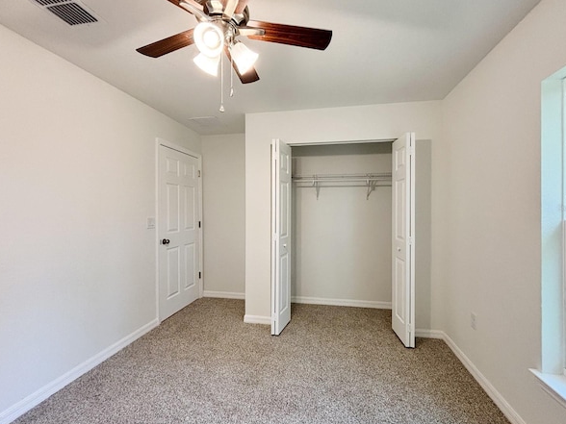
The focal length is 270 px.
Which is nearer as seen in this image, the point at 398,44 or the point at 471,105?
the point at 398,44

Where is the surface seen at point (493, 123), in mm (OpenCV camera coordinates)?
(1445, -609, 1841)

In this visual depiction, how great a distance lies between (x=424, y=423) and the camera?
1.66 m

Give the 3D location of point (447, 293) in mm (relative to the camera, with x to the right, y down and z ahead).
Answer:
(1595, 794, 2637)

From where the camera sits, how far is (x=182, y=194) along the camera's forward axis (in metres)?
3.55

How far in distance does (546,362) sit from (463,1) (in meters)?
1.95

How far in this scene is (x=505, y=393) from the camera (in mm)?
1708

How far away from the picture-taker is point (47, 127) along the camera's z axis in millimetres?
1915

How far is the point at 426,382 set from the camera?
205 centimetres

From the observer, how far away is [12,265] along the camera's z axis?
1702 millimetres

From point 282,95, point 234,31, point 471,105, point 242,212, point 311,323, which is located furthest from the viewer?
point 242,212

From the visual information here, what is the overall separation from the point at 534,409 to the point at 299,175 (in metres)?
2.98

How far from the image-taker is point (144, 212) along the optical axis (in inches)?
114

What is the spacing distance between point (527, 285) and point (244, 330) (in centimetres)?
245

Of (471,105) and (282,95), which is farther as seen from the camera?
(282,95)

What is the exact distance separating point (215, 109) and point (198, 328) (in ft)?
7.89

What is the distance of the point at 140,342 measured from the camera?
8.78ft

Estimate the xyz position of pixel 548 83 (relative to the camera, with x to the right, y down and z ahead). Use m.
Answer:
(1.38, -0.67, 1.39)

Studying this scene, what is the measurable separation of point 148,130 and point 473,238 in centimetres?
326

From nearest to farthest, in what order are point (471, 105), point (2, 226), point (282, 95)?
point (2, 226) → point (471, 105) → point (282, 95)

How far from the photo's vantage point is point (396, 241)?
9.25 feet

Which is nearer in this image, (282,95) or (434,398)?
(434,398)

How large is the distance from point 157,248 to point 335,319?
86.9 inches
